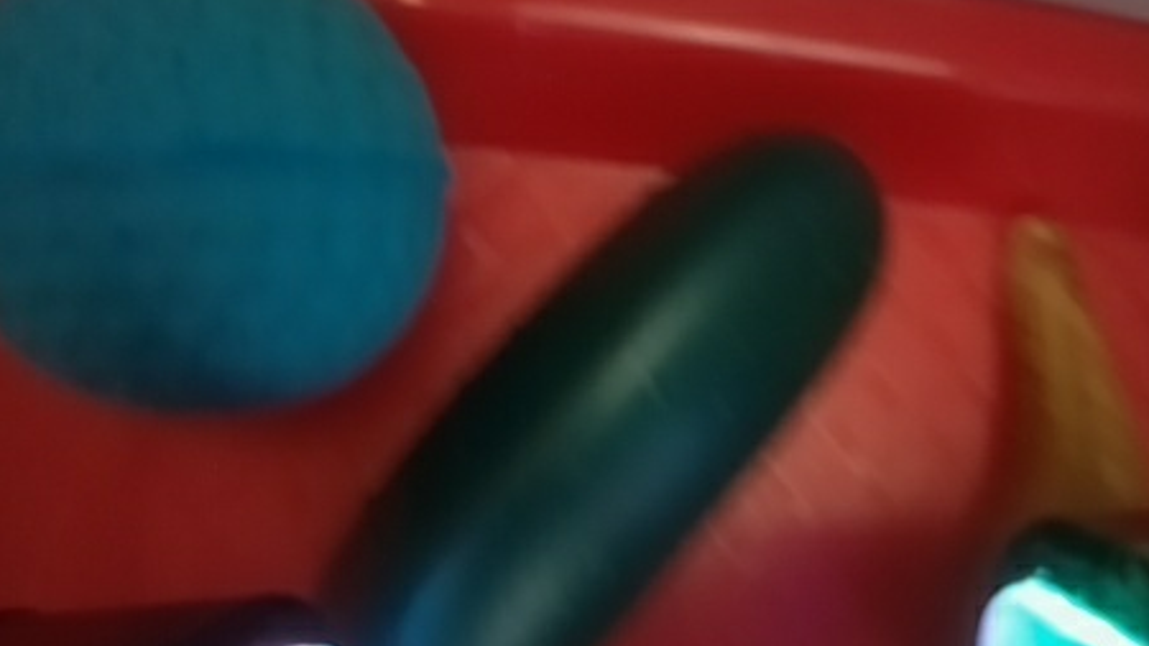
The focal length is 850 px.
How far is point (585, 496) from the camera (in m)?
0.068
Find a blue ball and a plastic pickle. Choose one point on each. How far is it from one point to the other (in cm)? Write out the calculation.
Blue ball: pixel (182, 162), depth ≈ 5.5 cm
Plastic pickle: pixel (616, 430), depth ≈ 6.8 cm
Gap in the image plane ≈ 3.4 cm
Depth gap = 6.8 − 5.5 = 1.3 cm
Total distance = √(gap in the image plane² + depth gap²) = √(3.4² + 1.3²) = 3.6 cm
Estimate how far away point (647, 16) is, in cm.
8.3
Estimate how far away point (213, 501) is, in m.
0.084
